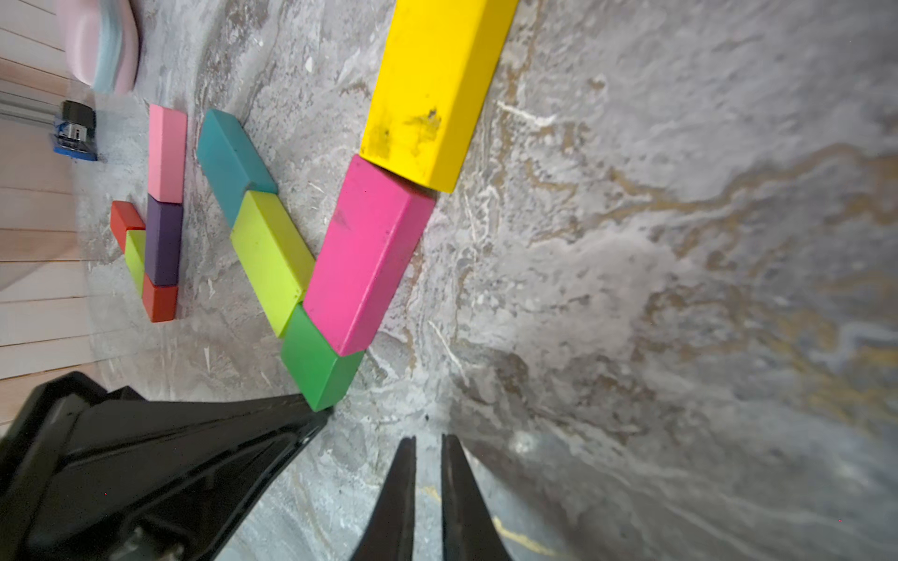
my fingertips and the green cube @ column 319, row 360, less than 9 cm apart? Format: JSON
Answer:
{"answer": true}
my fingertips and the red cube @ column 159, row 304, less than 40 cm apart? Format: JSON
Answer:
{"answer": true}
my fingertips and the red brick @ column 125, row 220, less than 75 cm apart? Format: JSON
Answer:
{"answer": true}
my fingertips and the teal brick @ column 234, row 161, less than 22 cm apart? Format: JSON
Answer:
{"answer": true}
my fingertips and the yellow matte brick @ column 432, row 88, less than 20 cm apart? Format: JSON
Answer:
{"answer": true}
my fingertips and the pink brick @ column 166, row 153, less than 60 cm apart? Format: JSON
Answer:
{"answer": true}
